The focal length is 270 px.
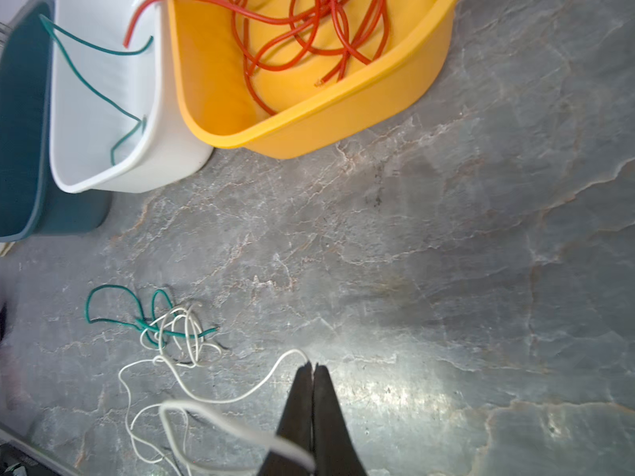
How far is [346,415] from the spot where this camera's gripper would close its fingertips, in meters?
0.099

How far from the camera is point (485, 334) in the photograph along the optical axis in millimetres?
143

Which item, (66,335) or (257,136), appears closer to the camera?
(257,136)

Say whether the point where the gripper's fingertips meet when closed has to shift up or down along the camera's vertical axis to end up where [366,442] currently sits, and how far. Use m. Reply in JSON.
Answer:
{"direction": "down", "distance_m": 0.069}

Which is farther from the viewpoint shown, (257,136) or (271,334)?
(271,334)

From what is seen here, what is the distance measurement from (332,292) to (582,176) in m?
0.140

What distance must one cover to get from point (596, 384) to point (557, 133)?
0.360ft

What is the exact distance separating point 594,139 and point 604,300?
0.070 metres

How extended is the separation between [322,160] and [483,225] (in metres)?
0.106

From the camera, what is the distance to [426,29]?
0.098 metres

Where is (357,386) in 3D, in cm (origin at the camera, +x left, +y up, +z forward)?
(-2.5, -8.6, 17.1)

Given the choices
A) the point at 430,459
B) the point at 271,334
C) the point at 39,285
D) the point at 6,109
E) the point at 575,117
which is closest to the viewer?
the point at 575,117

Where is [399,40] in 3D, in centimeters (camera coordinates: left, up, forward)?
(-5.0, 11.5, 16.3)

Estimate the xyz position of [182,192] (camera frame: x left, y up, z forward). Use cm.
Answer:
(13.0, 4.1, 25.2)

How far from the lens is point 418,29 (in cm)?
9.9

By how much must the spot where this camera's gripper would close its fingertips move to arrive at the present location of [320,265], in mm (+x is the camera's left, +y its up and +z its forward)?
(-6, 30, 89)

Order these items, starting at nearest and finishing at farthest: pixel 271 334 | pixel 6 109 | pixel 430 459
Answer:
pixel 430 459 → pixel 271 334 → pixel 6 109

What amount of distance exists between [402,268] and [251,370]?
13.6 cm

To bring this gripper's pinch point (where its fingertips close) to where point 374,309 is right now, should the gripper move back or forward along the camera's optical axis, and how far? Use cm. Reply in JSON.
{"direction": "forward", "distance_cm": 7.2}

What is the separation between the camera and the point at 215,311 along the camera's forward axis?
0.226 m

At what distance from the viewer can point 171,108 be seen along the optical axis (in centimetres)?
17.8

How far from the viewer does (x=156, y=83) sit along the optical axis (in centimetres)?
16.9

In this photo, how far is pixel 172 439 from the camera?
0.768 feet

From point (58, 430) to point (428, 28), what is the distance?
0.530 meters

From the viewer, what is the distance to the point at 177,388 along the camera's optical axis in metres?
0.242

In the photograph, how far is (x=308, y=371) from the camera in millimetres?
87

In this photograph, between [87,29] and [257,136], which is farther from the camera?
[87,29]
